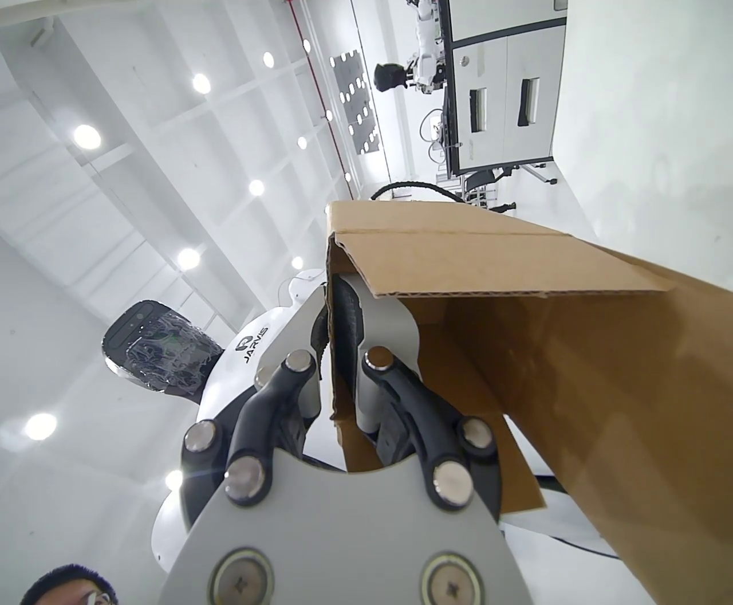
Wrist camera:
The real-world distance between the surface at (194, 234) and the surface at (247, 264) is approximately eighty-six centimetres.
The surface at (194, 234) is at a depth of three hundred fifty-nine centimetres.
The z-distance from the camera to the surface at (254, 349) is forty-four centimetres.
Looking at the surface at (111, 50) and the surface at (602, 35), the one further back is the surface at (111, 50).
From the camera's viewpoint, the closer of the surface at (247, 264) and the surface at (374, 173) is the surface at (247, 264).
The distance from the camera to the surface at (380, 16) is four hundred sixty-nine centimetres.
